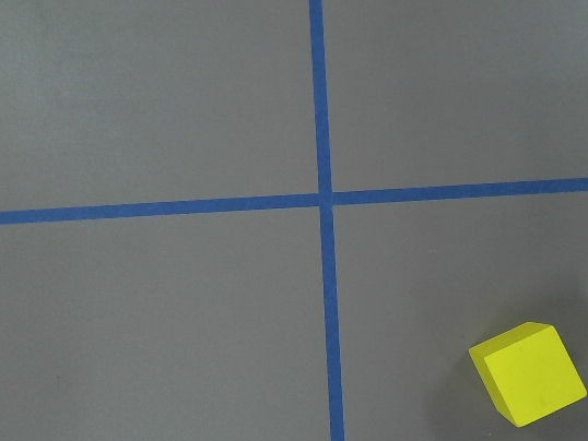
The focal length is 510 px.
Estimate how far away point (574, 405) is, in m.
0.367
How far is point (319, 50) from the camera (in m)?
0.386
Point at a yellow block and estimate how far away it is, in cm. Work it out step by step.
Location: (527, 374)
Endpoints: (507, 331), (549, 415)
Apparent span = sqrt((549 - 507)^2 + (415 - 331)^2) = 94 px
True span: about 6.3 cm
Distance from the camera = focal length * true span / apparent span = 510 * 6.3 / 94 = 34.2 cm
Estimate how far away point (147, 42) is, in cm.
39.1
